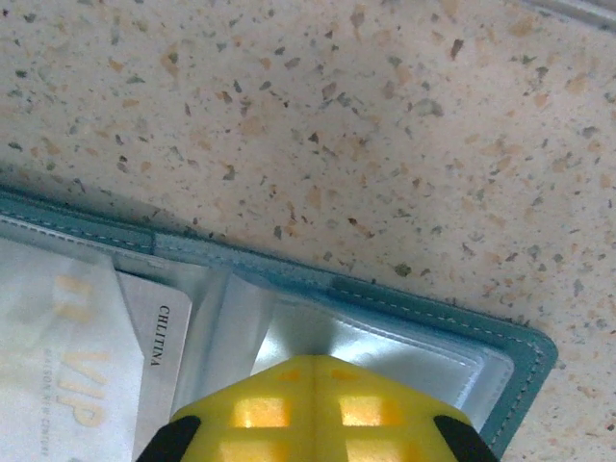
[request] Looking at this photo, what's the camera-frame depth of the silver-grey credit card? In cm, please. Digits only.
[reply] 8.8
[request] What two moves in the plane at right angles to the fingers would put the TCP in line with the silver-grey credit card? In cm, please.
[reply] 3.6 left, 1.8 up
